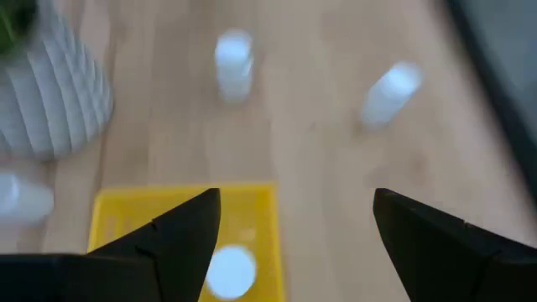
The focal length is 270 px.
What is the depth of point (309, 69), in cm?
37.8
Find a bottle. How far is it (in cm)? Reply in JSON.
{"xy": [233, 58], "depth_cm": 28.6}
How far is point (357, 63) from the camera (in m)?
0.391
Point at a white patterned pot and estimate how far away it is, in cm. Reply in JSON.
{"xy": [54, 88], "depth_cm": 22.4}
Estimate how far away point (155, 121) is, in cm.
32.5
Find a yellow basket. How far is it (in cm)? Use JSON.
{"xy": [127, 206], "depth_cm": 27.2}
